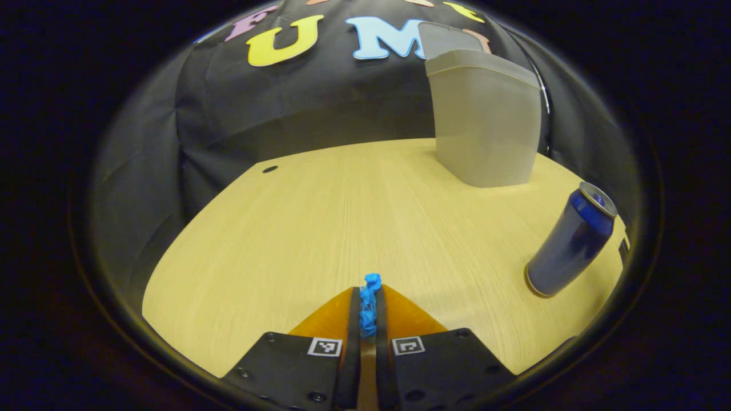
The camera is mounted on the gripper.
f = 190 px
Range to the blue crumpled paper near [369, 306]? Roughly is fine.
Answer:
11 centimeters
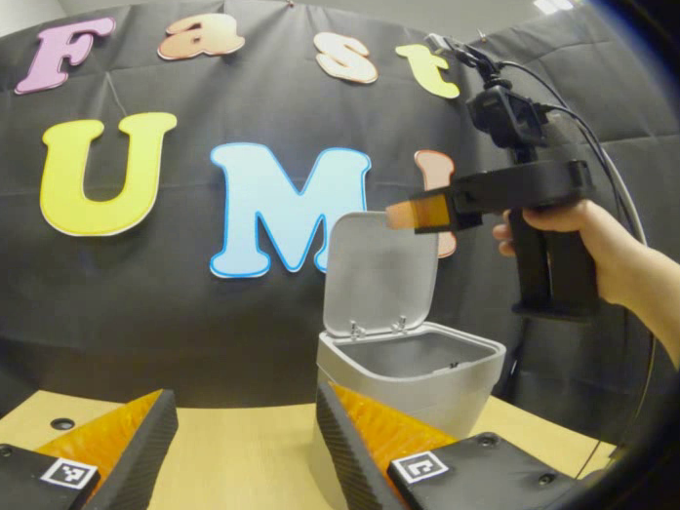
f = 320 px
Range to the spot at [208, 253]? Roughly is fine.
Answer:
64 centimeters
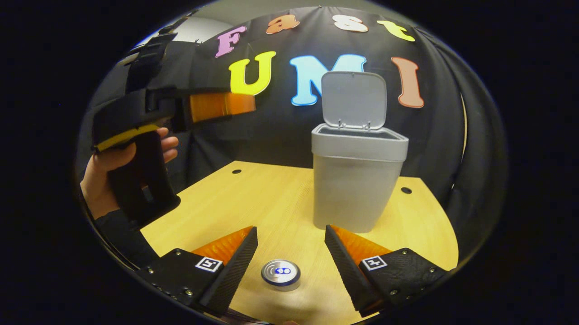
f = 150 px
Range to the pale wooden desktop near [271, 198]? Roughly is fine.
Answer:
50 centimeters
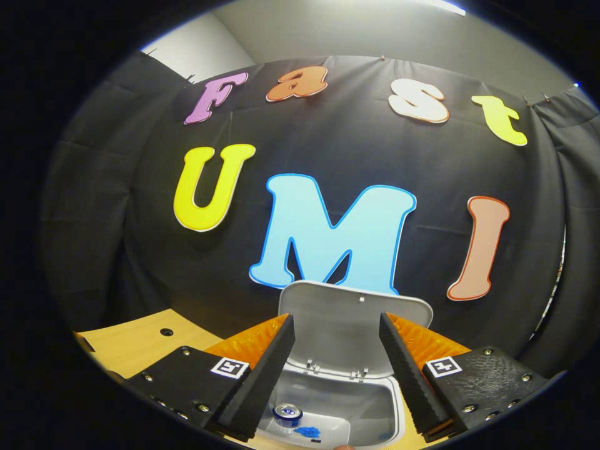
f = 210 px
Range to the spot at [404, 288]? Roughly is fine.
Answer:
36 centimeters
